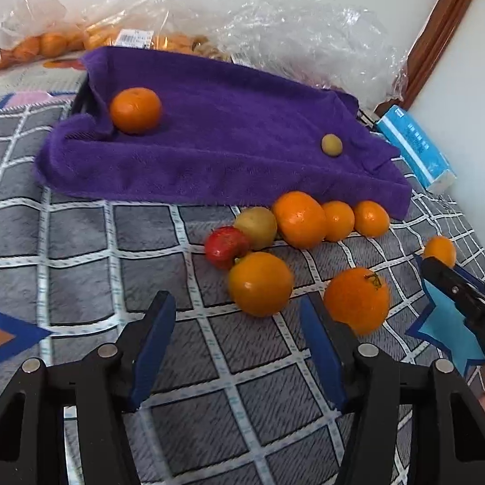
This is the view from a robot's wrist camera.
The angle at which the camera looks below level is 46 degrees.
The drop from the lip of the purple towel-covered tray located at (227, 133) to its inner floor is 3.3 cm.
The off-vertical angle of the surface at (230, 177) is 18 degrees.
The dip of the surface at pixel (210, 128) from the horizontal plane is 2 degrees.
